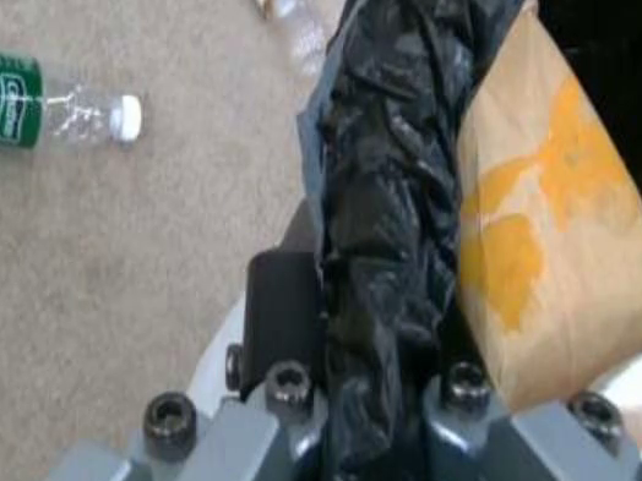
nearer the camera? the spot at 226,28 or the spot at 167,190 spot at 167,190
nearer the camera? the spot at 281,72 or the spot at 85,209 spot at 85,209
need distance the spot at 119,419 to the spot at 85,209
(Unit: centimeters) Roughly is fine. 15
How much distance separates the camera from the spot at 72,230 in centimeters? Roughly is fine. 52
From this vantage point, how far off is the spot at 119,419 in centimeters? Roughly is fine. 48
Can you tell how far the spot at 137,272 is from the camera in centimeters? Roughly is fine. 53
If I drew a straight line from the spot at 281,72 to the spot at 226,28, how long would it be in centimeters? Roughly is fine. 8
